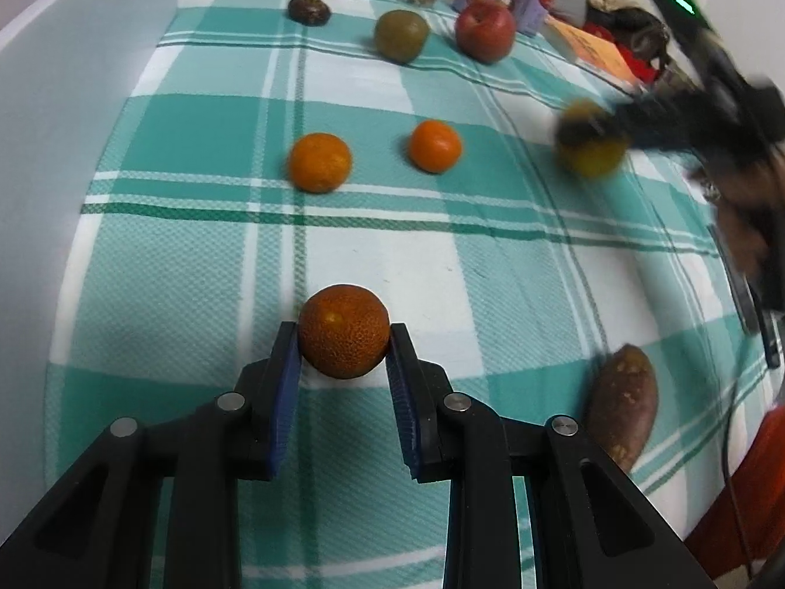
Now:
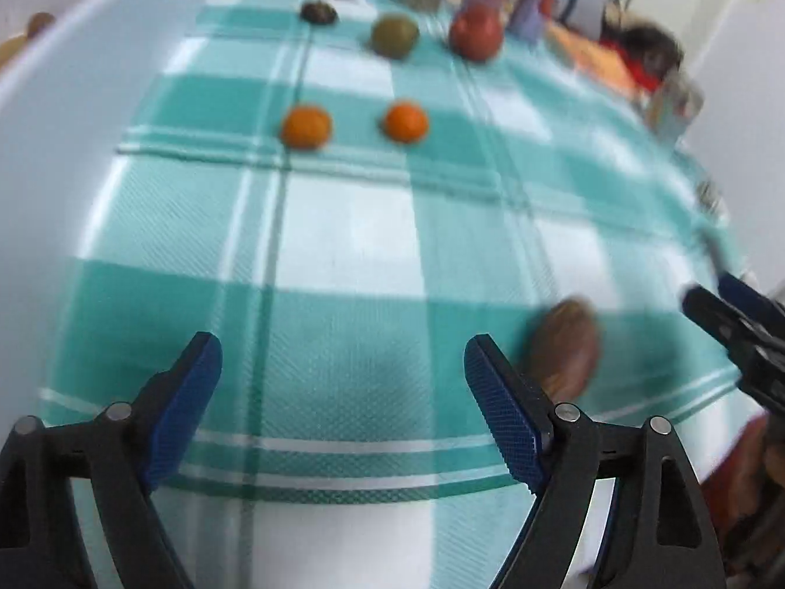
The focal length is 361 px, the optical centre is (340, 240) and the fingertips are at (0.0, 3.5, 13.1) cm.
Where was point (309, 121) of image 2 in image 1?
[323, 153]
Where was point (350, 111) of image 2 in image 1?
[364, 133]
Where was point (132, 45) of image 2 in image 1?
[93, 60]
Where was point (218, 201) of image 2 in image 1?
[218, 272]
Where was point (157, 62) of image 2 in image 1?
[124, 80]
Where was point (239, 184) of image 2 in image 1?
[244, 247]
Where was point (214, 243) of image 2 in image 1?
[221, 335]
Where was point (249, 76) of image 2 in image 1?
[237, 93]
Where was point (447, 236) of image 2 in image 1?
[497, 290]
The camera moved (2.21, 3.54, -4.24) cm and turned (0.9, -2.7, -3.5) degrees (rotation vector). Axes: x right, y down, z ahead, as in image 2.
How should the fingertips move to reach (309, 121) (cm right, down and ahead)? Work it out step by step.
Same point in image 1: (323, 153)
Lens distortion: too large to triangulate
Estimated depth ≈ 21.3 cm
Right of the camera ≈ -1.9 cm
Down from the camera ≈ -7.3 cm
Offset = (right, down, depth) - fingertips = (-1.9, -7.3, 21.3) - (0.0, 3.5, 13.1) = (-1.9, -10.8, 8.2) cm
Between the fingers? no
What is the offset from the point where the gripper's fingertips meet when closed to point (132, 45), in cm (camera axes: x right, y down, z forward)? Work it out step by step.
Same point in image 1: (93, 60)
Lens distortion: too large to triangulate
Estimated depth ≈ 18.6 cm
Right of the camera ≈ -13.9 cm
Down from the camera ≈ -13.0 cm
Offset = (right, down, depth) - fingertips = (-13.9, -13.0, 18.6) - (0.0, 3.5, 13.1) = (-13.9, -16.5, 5.5) cm
Between the fingers? no
